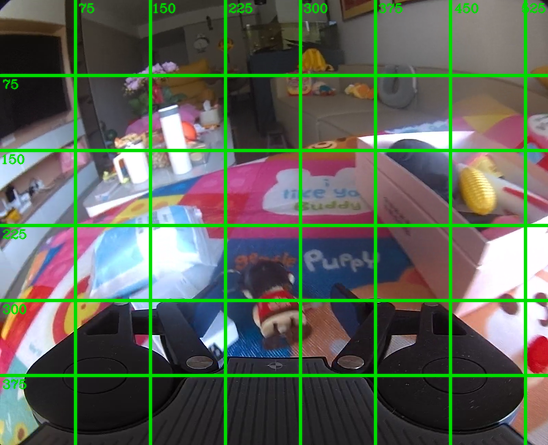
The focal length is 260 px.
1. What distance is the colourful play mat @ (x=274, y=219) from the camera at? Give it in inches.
10.7 in
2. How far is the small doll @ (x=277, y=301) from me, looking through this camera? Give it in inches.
5.8 in
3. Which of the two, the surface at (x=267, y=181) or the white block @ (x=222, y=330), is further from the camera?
The surface at (x=267, y=181)
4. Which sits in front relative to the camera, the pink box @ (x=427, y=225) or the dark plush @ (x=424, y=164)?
The pink box
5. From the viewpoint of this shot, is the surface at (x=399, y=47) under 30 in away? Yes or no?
No
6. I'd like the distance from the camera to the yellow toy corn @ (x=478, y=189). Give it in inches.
7.4 in
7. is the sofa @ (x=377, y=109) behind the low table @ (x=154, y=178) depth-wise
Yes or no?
Yes
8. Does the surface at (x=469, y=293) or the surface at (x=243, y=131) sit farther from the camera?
The surface at (x=243, y=131)
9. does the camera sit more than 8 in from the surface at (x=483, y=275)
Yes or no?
No
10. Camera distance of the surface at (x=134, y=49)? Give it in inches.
139.0 in
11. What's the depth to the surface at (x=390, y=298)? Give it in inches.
6.6 in
